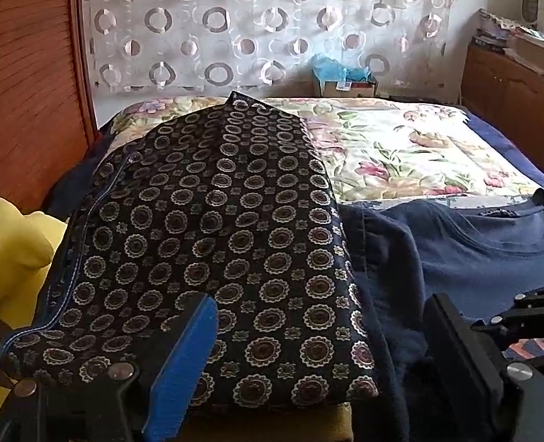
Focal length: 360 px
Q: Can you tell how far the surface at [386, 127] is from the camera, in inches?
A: About 46.4 inches.
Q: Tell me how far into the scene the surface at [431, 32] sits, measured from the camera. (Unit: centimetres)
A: About 174.7 centimetres.
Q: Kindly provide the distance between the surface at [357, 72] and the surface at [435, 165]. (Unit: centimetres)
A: About 107.4 centimetres.
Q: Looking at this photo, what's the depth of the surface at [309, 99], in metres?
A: About 1.302 metres.
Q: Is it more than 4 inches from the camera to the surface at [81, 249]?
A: Yes.
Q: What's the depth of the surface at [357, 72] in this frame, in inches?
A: About 71.2 inches.
